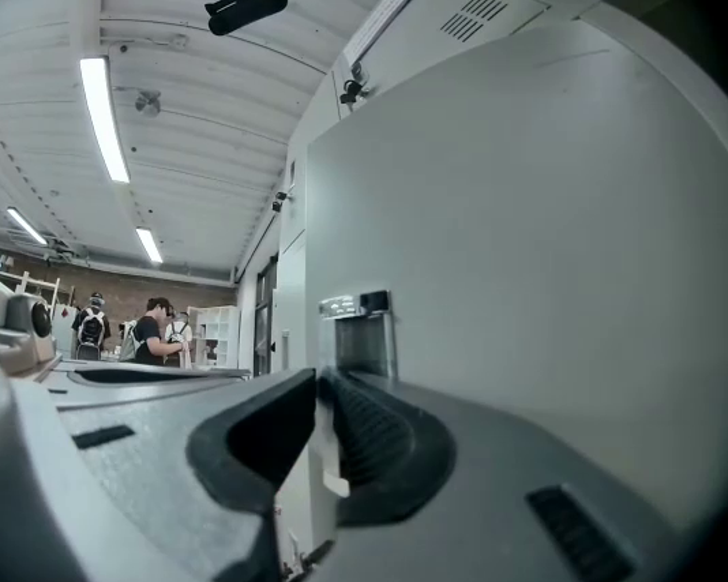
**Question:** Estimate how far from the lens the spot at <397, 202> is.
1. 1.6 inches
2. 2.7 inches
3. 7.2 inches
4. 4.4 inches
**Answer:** 4. 4.4 inches

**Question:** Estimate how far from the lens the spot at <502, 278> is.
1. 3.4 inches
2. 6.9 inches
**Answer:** 1. 3.4 inches

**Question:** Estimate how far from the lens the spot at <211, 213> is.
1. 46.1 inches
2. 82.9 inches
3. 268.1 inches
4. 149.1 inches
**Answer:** 2. 82.9 inches

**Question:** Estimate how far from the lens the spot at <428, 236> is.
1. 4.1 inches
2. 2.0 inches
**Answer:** 1. 4.1 inches

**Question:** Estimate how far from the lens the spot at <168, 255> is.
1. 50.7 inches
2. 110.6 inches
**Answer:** 2. 110.6 inches

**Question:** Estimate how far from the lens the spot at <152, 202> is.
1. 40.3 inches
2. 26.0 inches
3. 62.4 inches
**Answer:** 3. 62.4 inches

